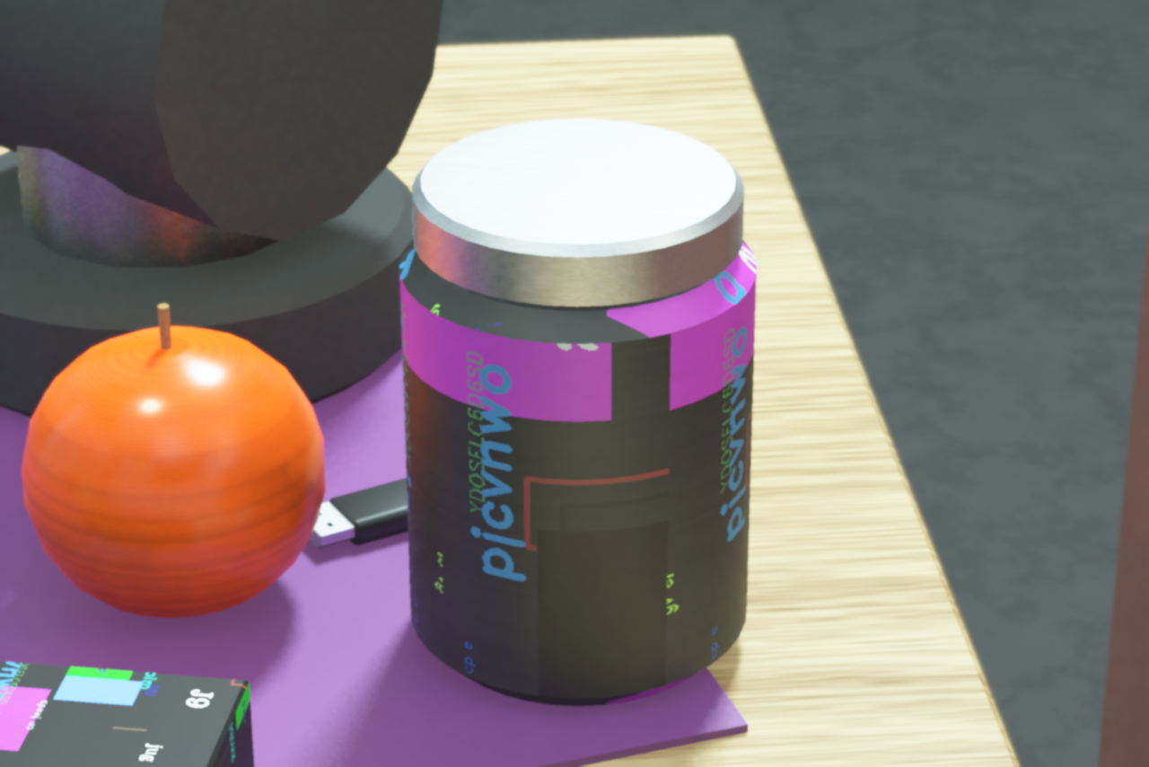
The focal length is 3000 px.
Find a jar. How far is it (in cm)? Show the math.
Pixel: (578, 409)
Endpoints: (578, 119), (578, 706)
Apparent span = 706 − 119 = 587 px
Physical span ≈ 12.8 cm
Distance = focal length × physical span ÷ apparent span = 3000 × 12.8 ÷ 587 = 65.4 cm
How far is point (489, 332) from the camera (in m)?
0.613
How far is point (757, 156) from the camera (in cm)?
93.6
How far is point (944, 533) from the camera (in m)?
2.387
